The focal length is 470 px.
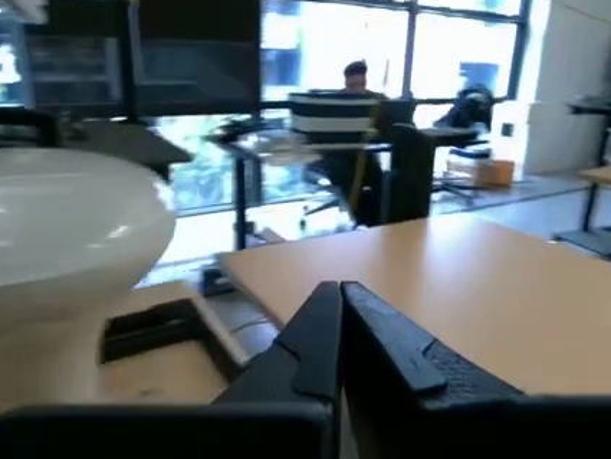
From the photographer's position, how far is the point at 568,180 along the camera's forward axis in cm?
423.0

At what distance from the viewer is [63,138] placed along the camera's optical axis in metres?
0.251

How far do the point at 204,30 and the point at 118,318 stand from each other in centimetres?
266.7

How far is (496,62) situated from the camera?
3.951 metres

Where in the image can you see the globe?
(3, 235)

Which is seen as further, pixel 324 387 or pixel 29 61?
pixel 29 61

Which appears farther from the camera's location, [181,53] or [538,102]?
[538,102]

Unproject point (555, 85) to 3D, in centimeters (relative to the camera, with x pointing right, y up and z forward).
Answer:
(211.8, 121.9, 395.2)

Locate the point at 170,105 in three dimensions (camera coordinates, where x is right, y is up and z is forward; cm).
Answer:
(-86.8, 79.3, 295.8)

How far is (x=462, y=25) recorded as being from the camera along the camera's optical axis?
3747 millimetres

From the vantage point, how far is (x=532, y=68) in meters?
3.912

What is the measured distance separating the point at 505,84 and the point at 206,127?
266.1 cm

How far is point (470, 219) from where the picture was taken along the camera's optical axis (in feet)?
4.068

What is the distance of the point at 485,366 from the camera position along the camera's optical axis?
617 millimetres

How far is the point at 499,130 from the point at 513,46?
0.717 m

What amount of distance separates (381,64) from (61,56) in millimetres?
2238

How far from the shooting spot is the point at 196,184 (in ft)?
9.981
